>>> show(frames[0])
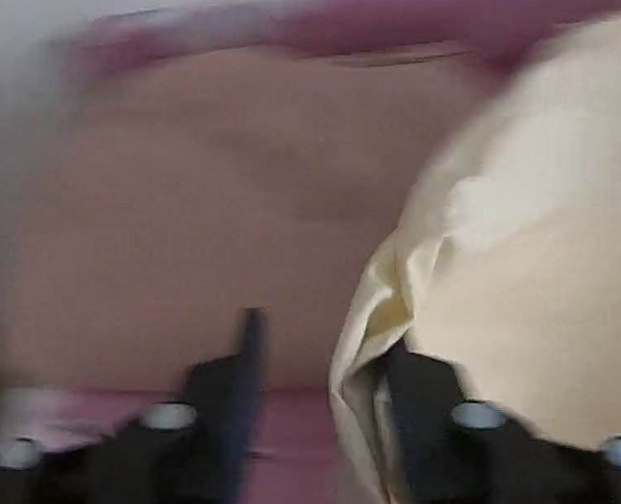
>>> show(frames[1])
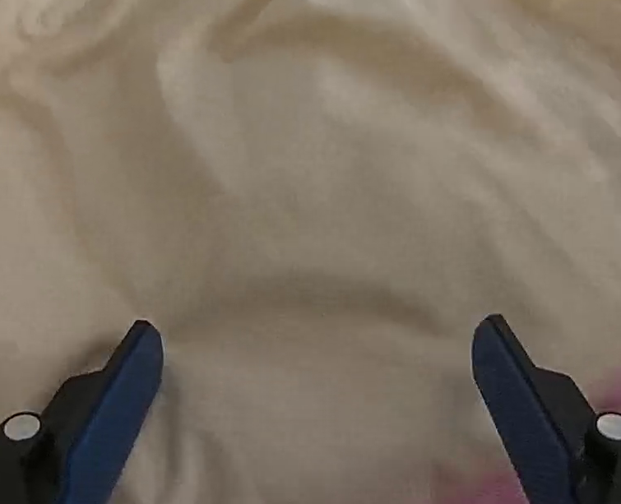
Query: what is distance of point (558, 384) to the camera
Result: 8.5 cm
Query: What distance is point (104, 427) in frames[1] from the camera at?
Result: 8.2 cm
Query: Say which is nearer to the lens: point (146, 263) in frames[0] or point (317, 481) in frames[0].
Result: point (317, 481) in frames[0]
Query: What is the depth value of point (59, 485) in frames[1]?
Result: 6.4 cm
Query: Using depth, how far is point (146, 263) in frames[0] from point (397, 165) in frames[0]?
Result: 12.2 cm
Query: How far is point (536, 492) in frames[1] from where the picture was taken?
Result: 7.5 cm
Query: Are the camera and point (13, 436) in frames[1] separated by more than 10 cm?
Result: no
